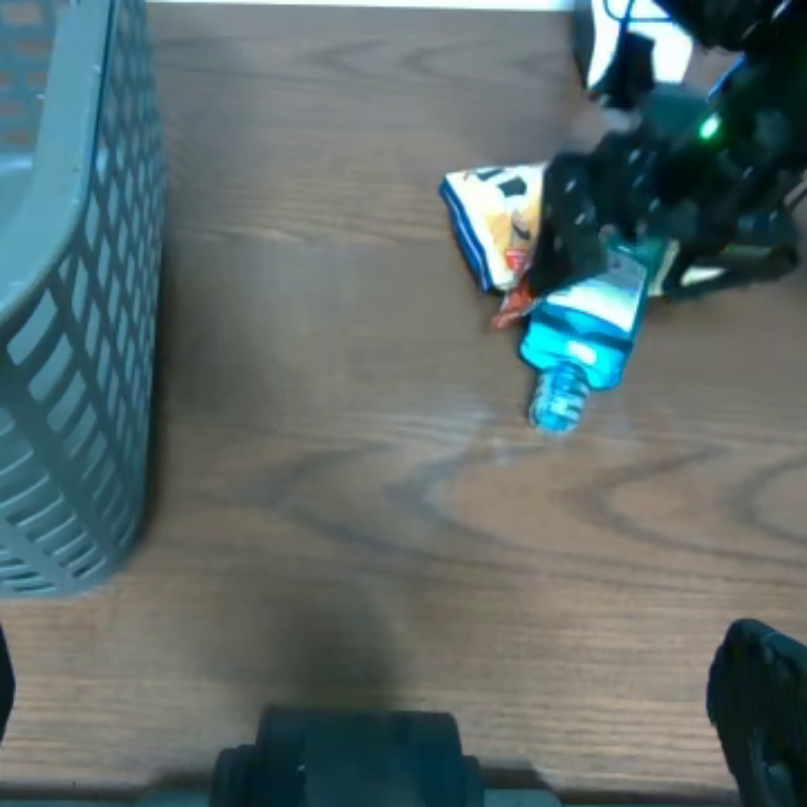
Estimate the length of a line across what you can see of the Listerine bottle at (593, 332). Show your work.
Physical size ≈ 6.9 cm
Opposite edges: (533, 312), (633, 346)
Size in the image = √((633 − 533)² + (346 − 312)²) = 106 px
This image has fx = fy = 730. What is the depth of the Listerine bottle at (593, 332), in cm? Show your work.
Depth = focal length × physical size ÷ size in the image = 730 × 6.9 ÷ 106 = 47.5 cm
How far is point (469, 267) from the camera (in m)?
0.553
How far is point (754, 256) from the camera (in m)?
0.381
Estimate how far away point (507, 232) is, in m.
0.524
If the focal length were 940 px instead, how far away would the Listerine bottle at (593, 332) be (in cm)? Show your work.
Depth = focal length × physical size ÷ size in the image = 940 × 6.9 ÷ 106 = 61.2 cm
